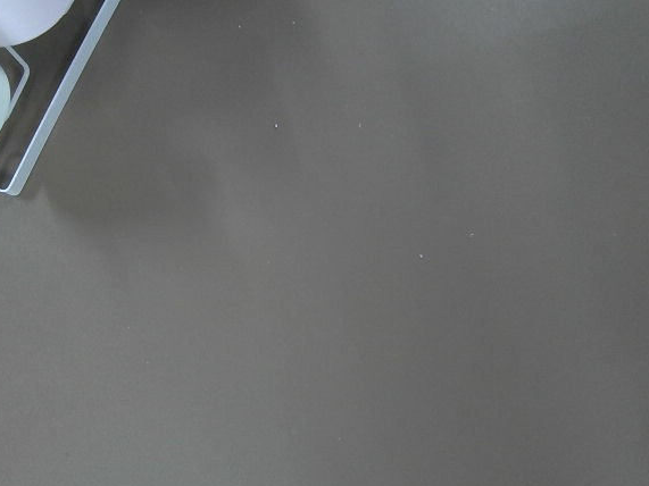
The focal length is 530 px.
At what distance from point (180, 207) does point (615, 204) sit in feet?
1.014

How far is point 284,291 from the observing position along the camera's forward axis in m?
0.364

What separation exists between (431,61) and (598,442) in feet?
0.960

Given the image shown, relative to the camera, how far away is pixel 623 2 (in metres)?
0.400

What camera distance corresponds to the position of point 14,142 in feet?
1.177

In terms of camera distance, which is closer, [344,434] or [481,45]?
[344,434]

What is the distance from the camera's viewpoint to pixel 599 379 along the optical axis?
1.218 ft

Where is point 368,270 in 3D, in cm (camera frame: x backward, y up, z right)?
(-36.9, -1.9, 3.1)

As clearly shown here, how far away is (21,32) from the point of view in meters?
0.278

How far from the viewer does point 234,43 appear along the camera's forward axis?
37.8 cm

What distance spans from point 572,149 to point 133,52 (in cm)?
32.0

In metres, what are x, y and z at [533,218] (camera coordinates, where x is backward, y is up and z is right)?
(-0.379, 0.017, 0.148)

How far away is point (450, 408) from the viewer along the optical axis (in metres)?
0.363

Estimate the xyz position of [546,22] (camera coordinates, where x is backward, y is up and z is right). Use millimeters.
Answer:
(-394, 162, 162)

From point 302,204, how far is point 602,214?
215mm

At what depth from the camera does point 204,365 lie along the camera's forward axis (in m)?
0.355

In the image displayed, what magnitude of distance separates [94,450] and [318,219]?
21.6cm

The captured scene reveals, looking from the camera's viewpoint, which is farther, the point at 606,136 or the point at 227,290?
the point at 606,136

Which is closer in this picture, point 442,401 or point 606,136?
point 442,401

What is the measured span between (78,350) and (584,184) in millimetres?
372

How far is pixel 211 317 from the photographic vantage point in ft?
1.177
